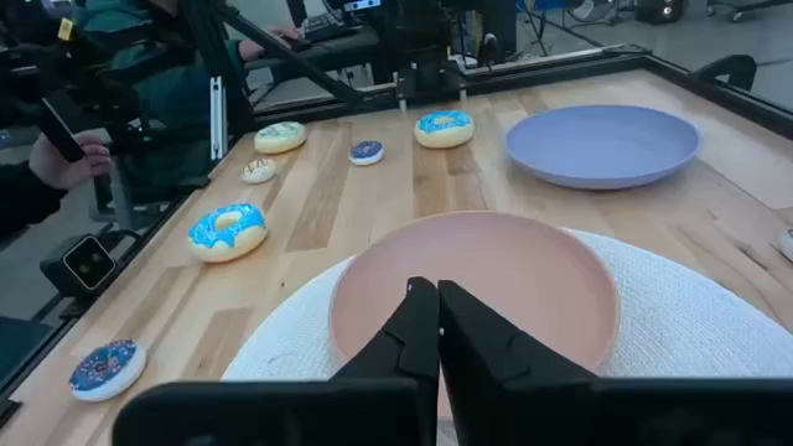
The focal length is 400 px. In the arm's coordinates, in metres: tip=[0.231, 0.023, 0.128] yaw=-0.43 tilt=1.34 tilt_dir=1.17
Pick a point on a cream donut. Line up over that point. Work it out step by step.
Cream donut: at (229, 231)
Where the gripper would land: below the picture
Gap right in the picture: about -0.195 m
Gap up in the picture: about 0.255 m
Picture right, in the arm's axes = (cos(yaw), sin(yaw)) = (cos(-0.43), sin(-0.43)) = (0.909, -0.417)
Picture up, in the arm's axes = (-sin(yaw), cos(yaw)) = (0.417, 0.909)
Move = gap right * picture right + gap up * picture up = -0.195 * (0.909, -0.417) + 0.255 * (0.417, 0.909) = (-0.071, 0.313) m
New position = tip + move = (0.231, 0.023) + (-0.071, 0.313) = (0.160, 0.336) m
Length of the move = sqrt((-0.071)^2 + 0.313^2) = 0.321 m
Lined up to begin with (within 0.02 m)? 0.321 >= 0.02, so no
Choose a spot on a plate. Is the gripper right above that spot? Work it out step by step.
Plate: at (590, 146)
Where the gripper would land: below the picture
Gap right in the picture: about 0.207 m
Gap up in the picture: about 0.368 m
Picture right, in the arm's axes = (cos(yaw), sin(yaw)) = (cos(-0.43), sin(-0.43)) = (0.909, -0.417)
Picture up, in the arm's axes = (-sin(yaw), cos(yaw)) = (0.417, 0.909)
Move = gap right * picture right + gap up * picture up = 0.207 * (0.909, -0.417) + 0.368 * (0.417, 0.909) = (0.342, 0.248) m
New position = tip + move = (0.231, 0.023) + (0.342, 0.248) = (0.573, 0.271) m
Length of the move = sqrt(0.342^2 + 0.248^2) = 0.422 m
Lined up (within 0.02 m)? 0.422 >= 0.02, so no
